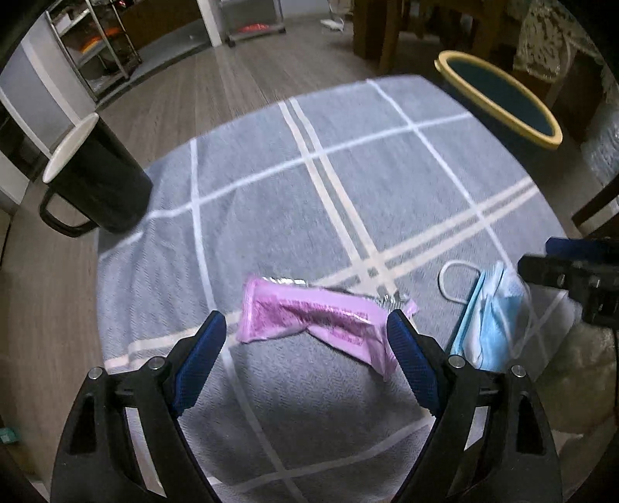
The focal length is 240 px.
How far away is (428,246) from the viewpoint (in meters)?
0.173

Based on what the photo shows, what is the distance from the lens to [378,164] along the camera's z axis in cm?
20.5

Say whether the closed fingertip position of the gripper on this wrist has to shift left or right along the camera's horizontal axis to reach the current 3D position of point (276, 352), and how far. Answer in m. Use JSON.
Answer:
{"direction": "left", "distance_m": 0.020}

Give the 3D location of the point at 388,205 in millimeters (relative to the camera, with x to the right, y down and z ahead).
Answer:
(69, -40, 189)

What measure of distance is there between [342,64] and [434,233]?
2.888 ft

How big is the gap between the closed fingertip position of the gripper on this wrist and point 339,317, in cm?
2.0

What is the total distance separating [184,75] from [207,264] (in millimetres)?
1243

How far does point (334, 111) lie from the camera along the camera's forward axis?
238 millimetres

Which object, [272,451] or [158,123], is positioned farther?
[158,123]

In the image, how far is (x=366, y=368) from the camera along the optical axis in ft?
0.468

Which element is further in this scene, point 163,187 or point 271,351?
point 163,187

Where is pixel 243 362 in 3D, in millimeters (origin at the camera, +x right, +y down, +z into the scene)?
(-44, 76, 151)

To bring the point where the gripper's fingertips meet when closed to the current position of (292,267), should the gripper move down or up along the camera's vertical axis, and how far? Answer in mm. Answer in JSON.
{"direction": "up", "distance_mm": 24}

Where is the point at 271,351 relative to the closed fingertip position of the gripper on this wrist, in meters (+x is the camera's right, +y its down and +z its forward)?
(-0.024, 0.032, 0.022)

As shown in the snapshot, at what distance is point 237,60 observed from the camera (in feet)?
2.641

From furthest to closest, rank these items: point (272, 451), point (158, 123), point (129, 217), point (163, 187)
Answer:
1. point (158, 123)
2. point (163, 187)
3. point (129, 217)
4. point (272, 451)

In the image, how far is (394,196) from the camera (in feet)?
0.630

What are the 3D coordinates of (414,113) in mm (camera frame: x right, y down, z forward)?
(130, -168, 230)

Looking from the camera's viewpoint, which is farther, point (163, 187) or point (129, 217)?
point (163, 187)

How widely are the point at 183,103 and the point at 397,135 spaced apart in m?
0.869

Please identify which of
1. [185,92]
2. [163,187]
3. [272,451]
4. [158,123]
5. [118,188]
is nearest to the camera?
[272,451]

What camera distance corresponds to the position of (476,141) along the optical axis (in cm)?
20.9

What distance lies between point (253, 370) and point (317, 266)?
89 millimetres

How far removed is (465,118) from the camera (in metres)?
0.224

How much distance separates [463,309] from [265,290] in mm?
147

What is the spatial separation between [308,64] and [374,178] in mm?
835

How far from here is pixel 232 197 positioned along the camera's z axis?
205 mm
